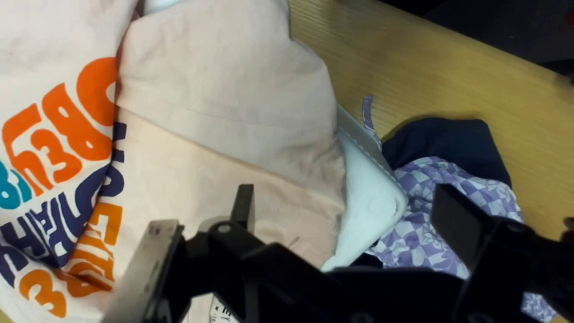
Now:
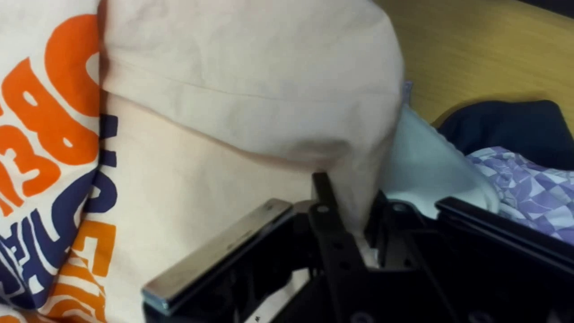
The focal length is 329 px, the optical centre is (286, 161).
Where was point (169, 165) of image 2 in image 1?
[164, 164]
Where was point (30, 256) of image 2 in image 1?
[57, 228]
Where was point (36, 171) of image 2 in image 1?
[64, 164]
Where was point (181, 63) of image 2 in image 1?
[176, 90]
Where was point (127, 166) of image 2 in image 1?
[132, 162]
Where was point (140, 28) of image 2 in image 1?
[146, 63]
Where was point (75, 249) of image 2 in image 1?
[91, 224]
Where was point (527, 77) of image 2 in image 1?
[466, 99]
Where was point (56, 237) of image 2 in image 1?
[78, 214]
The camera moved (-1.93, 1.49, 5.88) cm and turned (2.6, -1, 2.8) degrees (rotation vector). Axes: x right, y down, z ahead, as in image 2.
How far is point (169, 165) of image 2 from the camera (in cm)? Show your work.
Same point in image 1: (164, 164)
Lens distortion: small
Without the rotation = (164, 164) rotated by (-2.6, 1, -2.8) degrees = (171, 185)
Parallax in y = 185 - 165 = 20 px
Pixels from centre = 185 - 161 = 24 px
Depth = (focal length · move down - pixels from centre · move ahead) / parallax = (329 · 1.49 - 24 · 5.88) / 20 = (490.21 - 141.12) / 20 = 349.09 / 20 = 17.5 cm
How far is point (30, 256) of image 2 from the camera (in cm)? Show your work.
Same point in image 1: (57, 228)
Lens distortion: small
Without the rotation = (57, 228) rotated by (-2.6, 1, -2.8) degrees = (67, 254)
Parallax in x = 67 - 30 = 37 px
Pixels from centre = 67 - 286 = -219 px
Depth = (focal length · move right - pixels from centre · move ahead) / parallax = (329 · (-1.93) - (-219) · 5.88) / 37 = (-634.97 - (-1287.72)) / 37 = 652.75 / 37 = 17.6 cm
